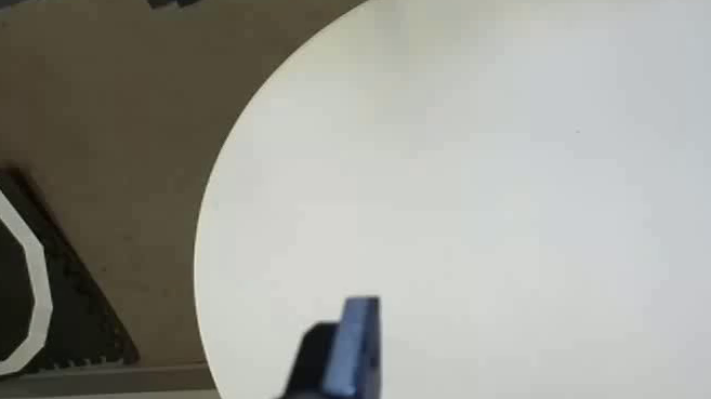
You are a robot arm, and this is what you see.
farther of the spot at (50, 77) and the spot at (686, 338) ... the spot at (50, 77)
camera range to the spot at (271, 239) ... 83 cm
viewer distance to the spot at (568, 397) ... 79 cm
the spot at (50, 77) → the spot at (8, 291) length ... 69 cm
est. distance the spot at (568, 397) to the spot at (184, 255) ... 131 cm
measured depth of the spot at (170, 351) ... 212 cm
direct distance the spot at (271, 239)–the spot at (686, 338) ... 42 cm
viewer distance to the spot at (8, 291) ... 221 cm
